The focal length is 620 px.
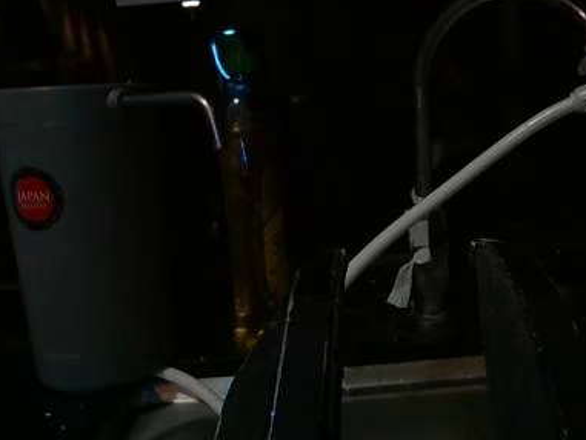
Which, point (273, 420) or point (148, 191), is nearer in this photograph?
point (273, 420)

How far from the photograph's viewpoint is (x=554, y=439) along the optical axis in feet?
0.213

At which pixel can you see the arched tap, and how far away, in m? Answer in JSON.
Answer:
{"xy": [425, 105], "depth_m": 0.500}

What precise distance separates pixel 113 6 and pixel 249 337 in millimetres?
324

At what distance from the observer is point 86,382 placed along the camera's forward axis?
1.649ft

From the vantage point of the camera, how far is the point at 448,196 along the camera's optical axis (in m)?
0.425

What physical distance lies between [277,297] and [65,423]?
19.1 cm

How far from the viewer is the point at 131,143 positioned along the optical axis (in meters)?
0.476

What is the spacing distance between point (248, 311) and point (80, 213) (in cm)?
16.8

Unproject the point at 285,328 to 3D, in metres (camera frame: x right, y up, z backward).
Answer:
(-0.001, -0.014, -0.083)

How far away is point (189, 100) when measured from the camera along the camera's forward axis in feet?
1.419

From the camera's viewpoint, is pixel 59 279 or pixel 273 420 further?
pixel 59 279

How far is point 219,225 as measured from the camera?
591 millimetres

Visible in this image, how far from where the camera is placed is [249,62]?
527mm

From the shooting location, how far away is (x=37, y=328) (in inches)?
20.00

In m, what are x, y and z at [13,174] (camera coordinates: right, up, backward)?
(-0.201, 0.034, -0.474)

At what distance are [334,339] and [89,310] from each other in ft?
1.452
